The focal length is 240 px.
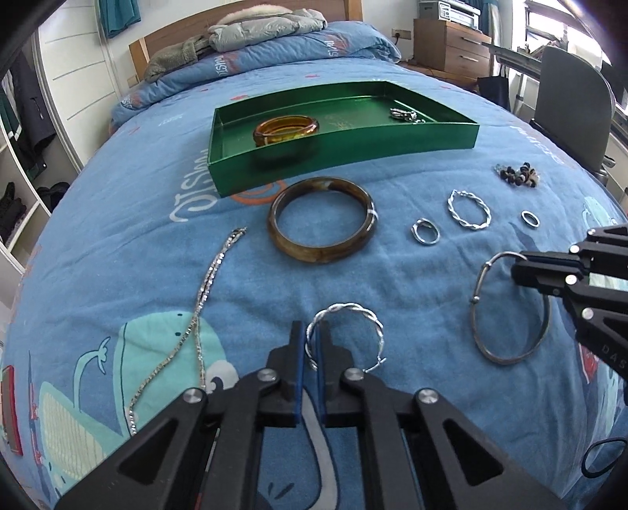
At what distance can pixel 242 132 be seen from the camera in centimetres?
28.2

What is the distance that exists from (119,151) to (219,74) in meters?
0.72

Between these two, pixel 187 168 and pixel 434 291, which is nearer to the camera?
pixel 434 291

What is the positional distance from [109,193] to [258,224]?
0.30 m

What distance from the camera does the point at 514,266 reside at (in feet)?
0.38

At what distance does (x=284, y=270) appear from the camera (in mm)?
148

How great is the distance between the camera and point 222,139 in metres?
0.28

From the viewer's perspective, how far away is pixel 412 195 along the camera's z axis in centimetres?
17.3

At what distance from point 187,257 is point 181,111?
0.59 m

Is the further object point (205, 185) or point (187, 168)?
point (187, 168)

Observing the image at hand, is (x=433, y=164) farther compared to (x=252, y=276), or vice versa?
(x=433, y=164)

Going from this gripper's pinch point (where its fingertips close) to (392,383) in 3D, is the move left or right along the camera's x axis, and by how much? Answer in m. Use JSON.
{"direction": "right", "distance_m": 0.041}

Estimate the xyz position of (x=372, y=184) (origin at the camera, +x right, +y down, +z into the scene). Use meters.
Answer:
(0.050, -0.064, 0.183)

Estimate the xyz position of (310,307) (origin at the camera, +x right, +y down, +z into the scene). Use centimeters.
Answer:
(0.0, 2.4, 13.3)

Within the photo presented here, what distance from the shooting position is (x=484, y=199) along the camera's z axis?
16.5 centimetres

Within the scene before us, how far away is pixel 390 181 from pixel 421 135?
0.08 m

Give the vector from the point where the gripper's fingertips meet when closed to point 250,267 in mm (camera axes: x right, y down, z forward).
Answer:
(-39, -33, 22)

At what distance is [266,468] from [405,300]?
11.9 cm

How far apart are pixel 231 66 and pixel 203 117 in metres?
0.77

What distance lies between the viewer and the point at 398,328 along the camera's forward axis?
0.12m

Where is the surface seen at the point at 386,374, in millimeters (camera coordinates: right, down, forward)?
(38, 56, 109)

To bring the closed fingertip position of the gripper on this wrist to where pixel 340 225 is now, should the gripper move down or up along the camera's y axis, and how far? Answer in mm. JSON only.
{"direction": "up", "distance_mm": 61}

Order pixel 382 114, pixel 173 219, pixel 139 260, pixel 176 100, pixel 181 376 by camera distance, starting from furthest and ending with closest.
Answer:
pixel 176 100, pixel 382 114, pixel 173 219, pixel 139 260, pixel 181 376

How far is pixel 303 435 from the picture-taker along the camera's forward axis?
96mm

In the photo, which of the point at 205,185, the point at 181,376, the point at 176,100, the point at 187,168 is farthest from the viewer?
the point at 176,100

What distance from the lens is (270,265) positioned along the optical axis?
15.1 centimetres

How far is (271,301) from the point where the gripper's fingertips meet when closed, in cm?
2.7
